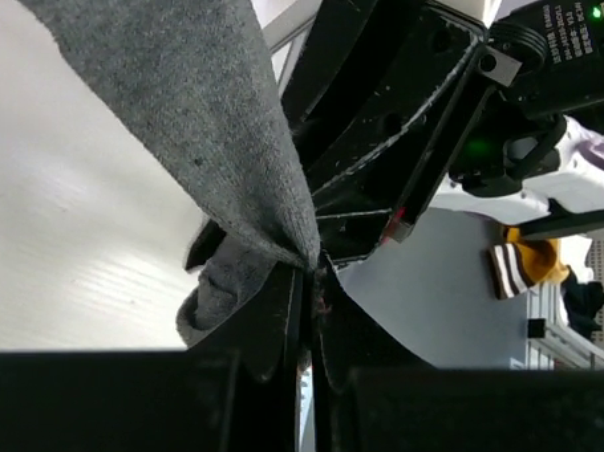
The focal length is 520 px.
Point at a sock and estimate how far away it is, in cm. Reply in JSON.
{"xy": [525, 263], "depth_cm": 73.3}
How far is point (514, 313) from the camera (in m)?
0.74
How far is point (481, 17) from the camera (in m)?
0.19
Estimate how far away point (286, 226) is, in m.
0.12
